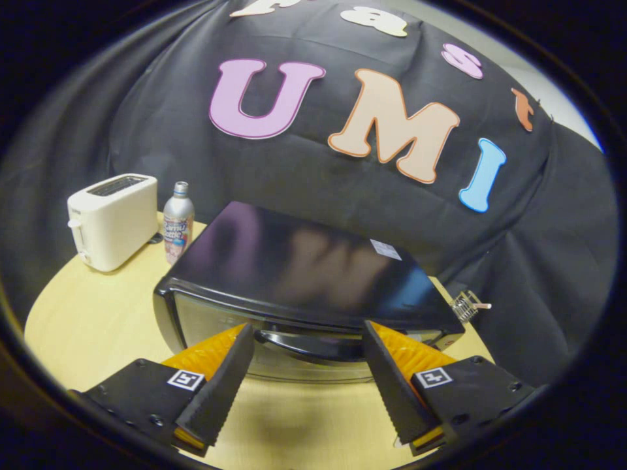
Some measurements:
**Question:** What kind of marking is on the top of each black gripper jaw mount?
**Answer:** Each one has a square black-and-white marker on it.

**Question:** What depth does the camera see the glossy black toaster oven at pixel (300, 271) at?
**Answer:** 0.202 metres.

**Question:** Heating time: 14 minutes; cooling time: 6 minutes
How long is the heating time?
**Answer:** The heating time is 14 minutes.

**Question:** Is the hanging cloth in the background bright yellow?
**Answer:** No, it's black.

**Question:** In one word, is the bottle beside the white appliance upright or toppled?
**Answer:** Upright

